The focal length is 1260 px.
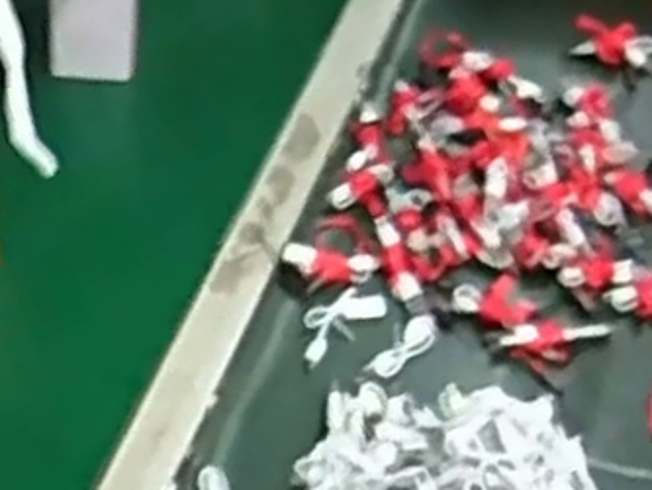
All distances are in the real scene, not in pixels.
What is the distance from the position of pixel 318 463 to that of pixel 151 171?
43.2 centimetres

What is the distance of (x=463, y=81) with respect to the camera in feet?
3.432

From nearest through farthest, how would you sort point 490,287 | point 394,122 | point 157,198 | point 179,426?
point 179,426 → point 490,287 → point 394,122 → point 157,198

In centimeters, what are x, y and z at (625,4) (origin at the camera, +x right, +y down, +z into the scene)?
(25.7, -20.8, 111.9)

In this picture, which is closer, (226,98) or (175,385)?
(175,385)

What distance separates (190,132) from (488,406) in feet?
1.586

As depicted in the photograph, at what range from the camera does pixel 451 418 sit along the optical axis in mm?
853

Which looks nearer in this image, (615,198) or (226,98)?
(615,198)

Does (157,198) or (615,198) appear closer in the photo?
(615,198)

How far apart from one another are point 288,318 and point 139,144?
345mm

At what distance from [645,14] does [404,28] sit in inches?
8.13

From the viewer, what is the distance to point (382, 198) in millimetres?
963

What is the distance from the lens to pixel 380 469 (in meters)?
0.833

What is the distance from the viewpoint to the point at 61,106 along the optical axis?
3.650 ft

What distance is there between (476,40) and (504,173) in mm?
197

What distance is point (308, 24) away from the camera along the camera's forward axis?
4.157 feet

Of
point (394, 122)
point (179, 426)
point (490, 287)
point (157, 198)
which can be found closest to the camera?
point (179, 426)

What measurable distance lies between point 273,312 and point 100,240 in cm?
29.0

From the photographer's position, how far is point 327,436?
860 millimetres

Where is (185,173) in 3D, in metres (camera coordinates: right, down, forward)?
(-0.135, -0.068, 1.206)

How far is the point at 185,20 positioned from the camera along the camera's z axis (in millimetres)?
1194

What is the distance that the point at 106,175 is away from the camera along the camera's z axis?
1.149 metres

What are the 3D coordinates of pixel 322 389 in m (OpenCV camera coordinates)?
(-0.004, 0.098, 0.883)
